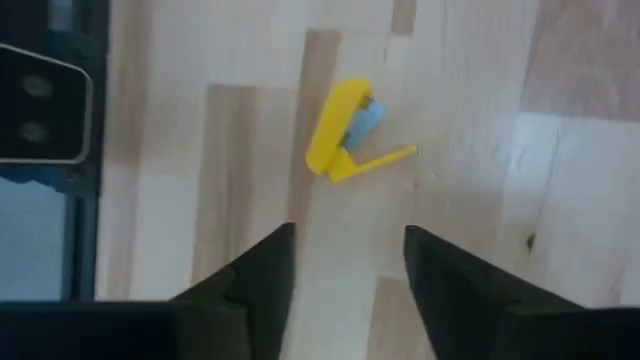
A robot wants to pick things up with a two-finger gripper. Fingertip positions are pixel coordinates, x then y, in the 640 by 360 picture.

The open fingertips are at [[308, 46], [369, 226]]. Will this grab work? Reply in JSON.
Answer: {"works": true}

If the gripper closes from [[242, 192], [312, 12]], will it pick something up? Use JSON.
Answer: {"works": false, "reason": "misses"}

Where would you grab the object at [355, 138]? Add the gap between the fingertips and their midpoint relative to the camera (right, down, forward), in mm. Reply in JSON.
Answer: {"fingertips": [[310, 222], [382, 34]], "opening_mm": 81, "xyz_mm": [10, -20, 133]}

